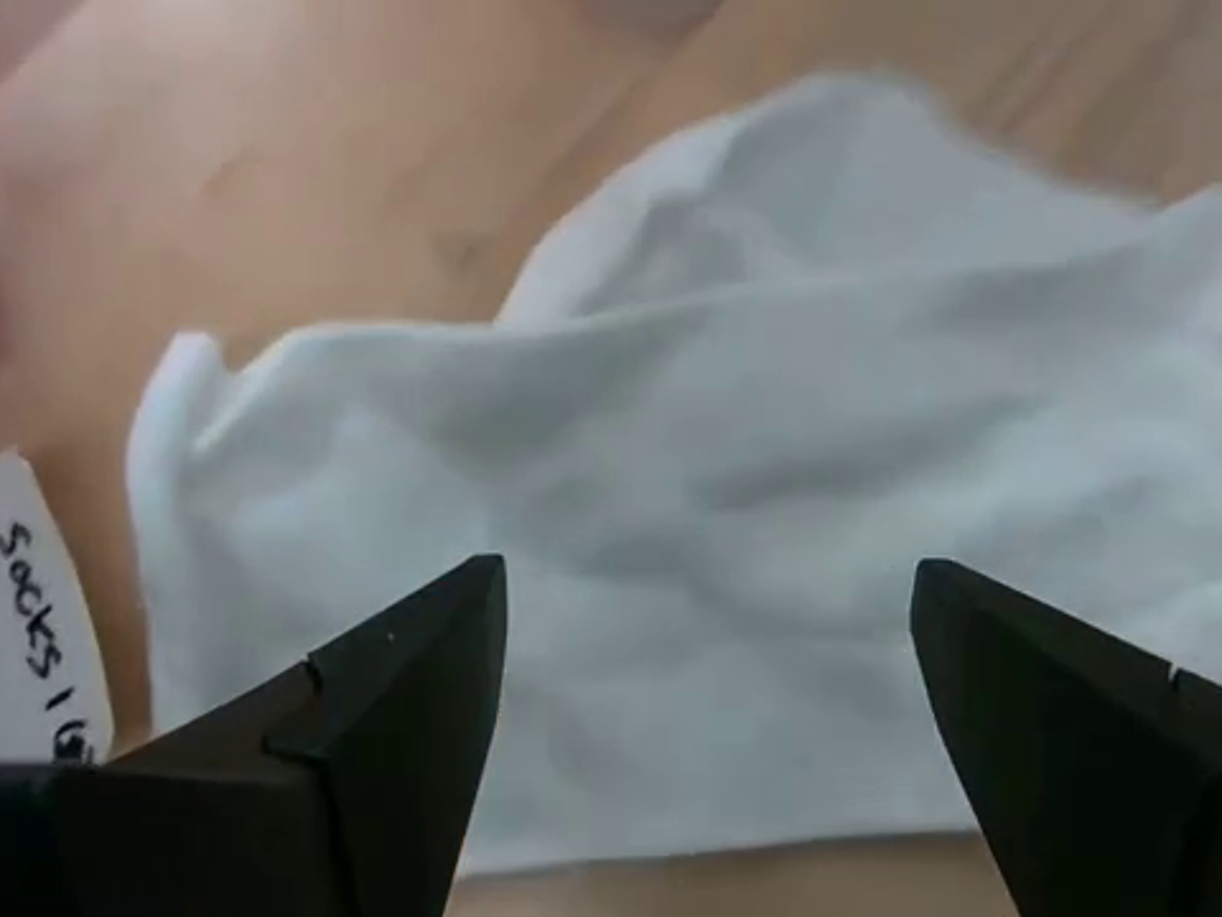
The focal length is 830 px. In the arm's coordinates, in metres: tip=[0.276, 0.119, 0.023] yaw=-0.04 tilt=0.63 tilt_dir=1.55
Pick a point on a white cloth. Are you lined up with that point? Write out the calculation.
White cloth: at (864, 355)
Where the gripper would land if lowered vertically: (703, 622)
Offset right in the picture ≈ 0.027 m
Offset up in the picture ≈ 0.042 m
Picture right, in the arm's axes = (cos(yaw), sin(yaw)) = (cos(-0.04), sin(-0.04)) = (0.999, -0.040)
Picture up, in the arm's axes = (-sin(yaw), cos(yaw)) = (0.040, 0.999)
Move = offset right × picture right + offset up × picture up = 0.027 × (0.999, -0.040) + 0.042 × (0.040, 0.999) = (0.029, 0.041) m
Target = tip + move = (0.276, 0.119) + (0.029, 0.041) = (0.305, 0.160) m
Length of the move = √(0.029² + 0.041²) = 0.050 m
Lined up (within 0.02 m)? 0.050 ≥ 0.02, so no
